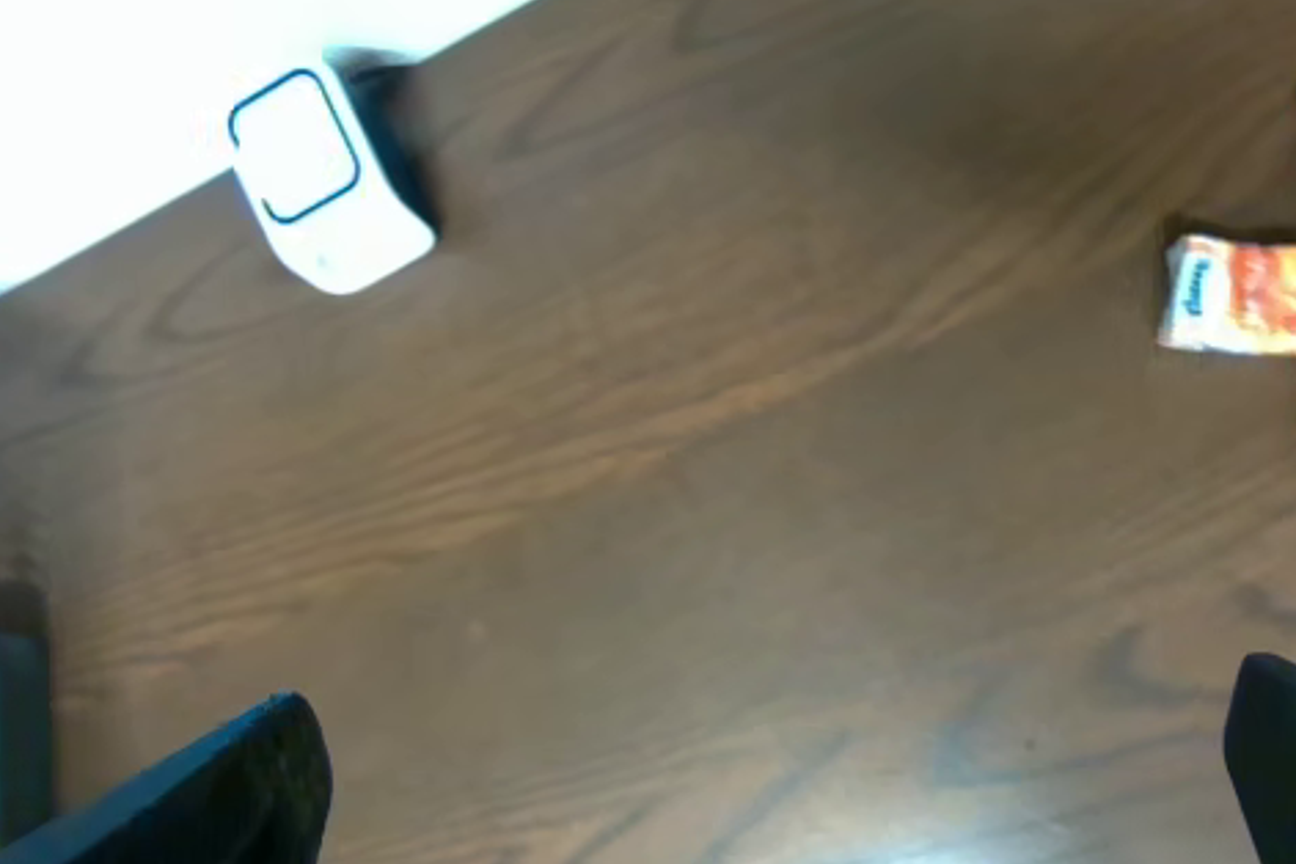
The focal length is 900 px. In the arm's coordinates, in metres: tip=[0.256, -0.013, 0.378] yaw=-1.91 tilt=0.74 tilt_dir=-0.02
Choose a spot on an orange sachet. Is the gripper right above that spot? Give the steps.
Orange sachet: at (1247, 293)
Going straight down, the gripper lands at: (966, 687)
Offset right in the image ≈ 0.148 m
Offset up in the image ≈ 0.187 m
Image right, in the arm's axes = (cos(yaw), sin(yaw)) = (cos(-1.91), sin(-1.91)) = (-0.333, -0.943)
Image up, in the arm's axes = (-sin(yaw), cos(yaw)) = (0.943, -0.333)
Move = offset right × image right + offset up × image up = 0.148 × (-0.333, -0.943) + 0.187 × (0.943, -0.333) = (0.127, -0.202) m
New position = tip + move = (0.256, -0.013) + (0.127, -0.202) = (0.383, -0.215) m
Distance to move = √(0.127² + (-0.202)²) = 0.239 m
Lined up (within 0.02 m)? 0.239 ≥ 0.02, so no
